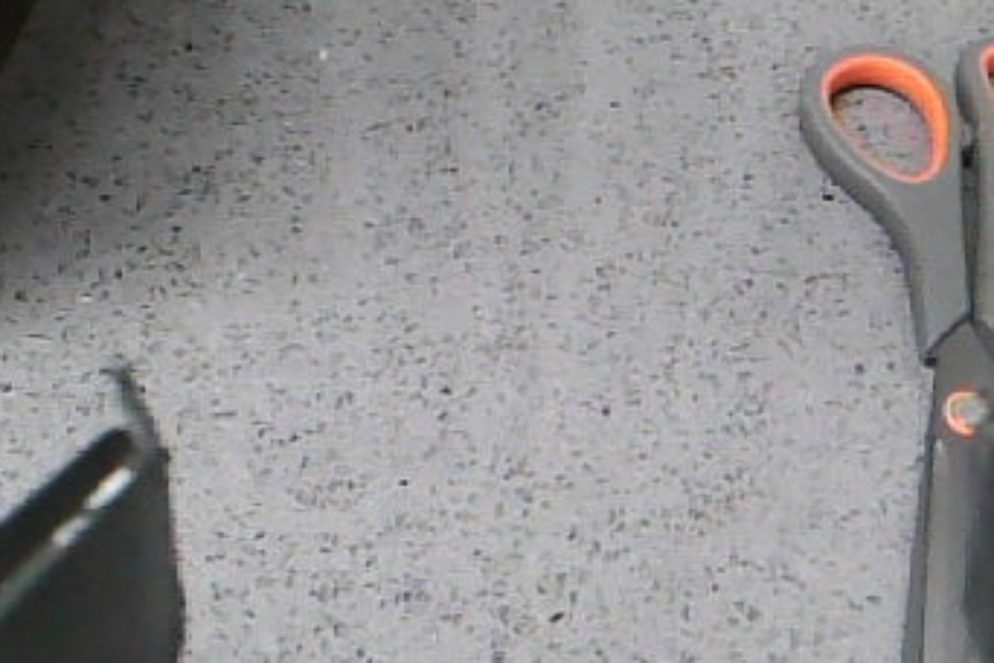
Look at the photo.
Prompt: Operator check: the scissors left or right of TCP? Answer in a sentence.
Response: That's right.

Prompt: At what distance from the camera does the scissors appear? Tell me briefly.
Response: Approximately 33.4 cm.

